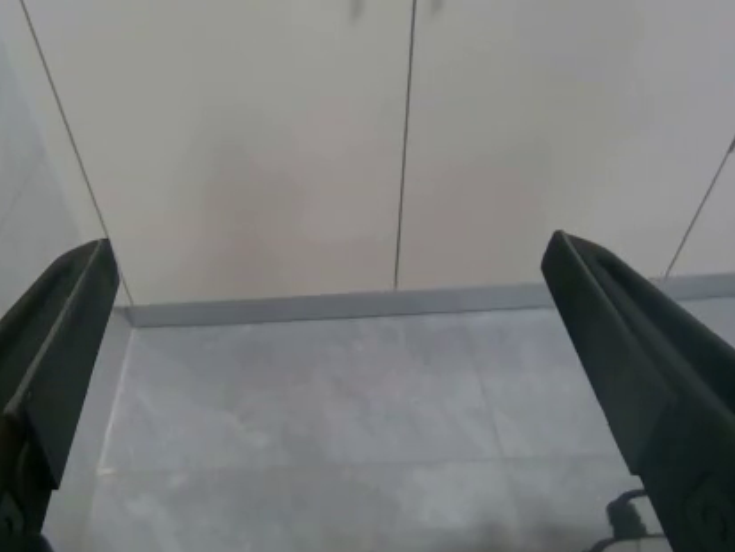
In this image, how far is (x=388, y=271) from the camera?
2.864 ft

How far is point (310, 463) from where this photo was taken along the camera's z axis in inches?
31.14

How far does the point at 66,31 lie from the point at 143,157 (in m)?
0.165

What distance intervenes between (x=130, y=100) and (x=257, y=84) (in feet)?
0.487

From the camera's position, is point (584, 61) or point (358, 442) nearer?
point (584, 61)

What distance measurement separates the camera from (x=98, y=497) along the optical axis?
0.728 meters

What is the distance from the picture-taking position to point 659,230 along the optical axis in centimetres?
88.9

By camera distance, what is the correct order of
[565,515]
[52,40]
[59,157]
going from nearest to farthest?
1. [52,40]
2. [59,157]
3. [565,515]

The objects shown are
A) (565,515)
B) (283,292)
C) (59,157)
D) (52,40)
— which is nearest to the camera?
(52,40)

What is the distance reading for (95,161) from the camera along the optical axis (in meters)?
0.675

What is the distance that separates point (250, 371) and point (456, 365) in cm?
32.6

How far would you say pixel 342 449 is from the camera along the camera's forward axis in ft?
2.655

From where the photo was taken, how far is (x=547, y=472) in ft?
2.634

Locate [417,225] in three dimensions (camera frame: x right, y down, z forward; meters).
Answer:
(0.067, -0.070, 0.820)

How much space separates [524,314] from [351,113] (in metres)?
0.489

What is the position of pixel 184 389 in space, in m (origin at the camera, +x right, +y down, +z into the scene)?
(-0.286, 0.177, 0.863)

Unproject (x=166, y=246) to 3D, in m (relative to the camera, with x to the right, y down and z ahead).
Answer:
(-0.283, -0.041, 0.777)

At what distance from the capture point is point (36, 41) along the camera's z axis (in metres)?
0.572

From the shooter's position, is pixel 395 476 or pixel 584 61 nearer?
pixel 584 61

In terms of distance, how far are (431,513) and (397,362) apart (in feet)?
0.800

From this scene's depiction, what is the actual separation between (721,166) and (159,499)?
883 millimetres

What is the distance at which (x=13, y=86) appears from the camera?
1.906ft

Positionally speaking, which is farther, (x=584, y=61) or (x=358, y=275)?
(x=358, y=275)
